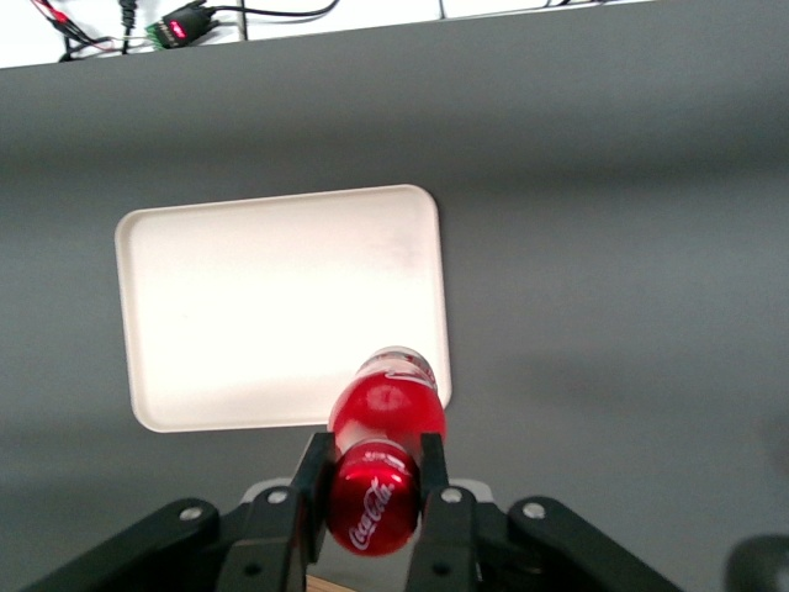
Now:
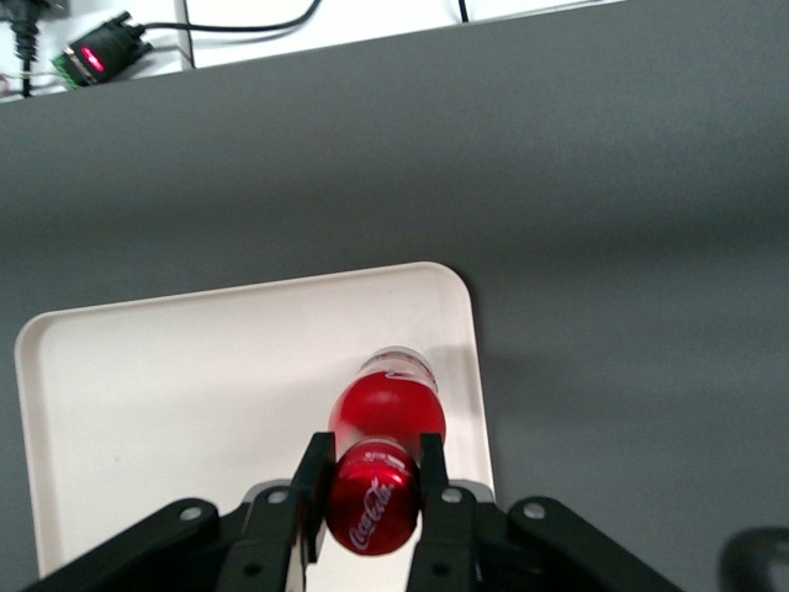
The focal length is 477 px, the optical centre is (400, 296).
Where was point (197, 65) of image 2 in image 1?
[249, 38]
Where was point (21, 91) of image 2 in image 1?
[121, 50]
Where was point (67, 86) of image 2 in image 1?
[154, 48]
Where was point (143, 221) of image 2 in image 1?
[209, 148]
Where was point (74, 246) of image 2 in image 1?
[158, 164]
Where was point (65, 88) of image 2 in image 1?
[153, 48]
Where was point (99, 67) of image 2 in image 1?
[181, 34]
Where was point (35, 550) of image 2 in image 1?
[126, 377]
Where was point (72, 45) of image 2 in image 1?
[163, 17]
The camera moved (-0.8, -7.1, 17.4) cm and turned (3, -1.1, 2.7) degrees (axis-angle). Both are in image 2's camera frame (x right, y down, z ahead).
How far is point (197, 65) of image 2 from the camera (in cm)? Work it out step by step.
Match in image 1: (249, 38)
Lens distortion: small
Corrected for the turn = (249, 38) rotated by (-3, 1.1, -2.7) degrees = (252, 78)
Shift in x = 252 − 197 = 55 px
Pixels from centre = 252 − 400 = -148 px
Depth = (focal length × move right − pixels from centre × move ahead) ÷ shift = (477 × (-0.8) − (-148) × 17.4) ÷ 55 = (-381.6 − (-2575.2)) ÷ 55 = 2193.6 ÷ 55 = 39.9 cm
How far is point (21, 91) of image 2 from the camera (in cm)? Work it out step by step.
Match in image 1: (121, 50)
Lens distortion: small
Corrected for the turn = (121, 50) rotated by (-3, 1.1, -2.7) degrees = (129, 96)
Shift in x = 129 − 21 = 108 px
Pixels from centre = 129 − 400 = -271 px
Depth = (focal length × move right − pixels from centre × move ahead) ÷ shift = (477 × (-0.8) − (-271) × 17.4) ÷ 108 = (-381.6 − (-4715.4)) ÷ 108 = 4333.8 ÷ 108 = 40.1 cm
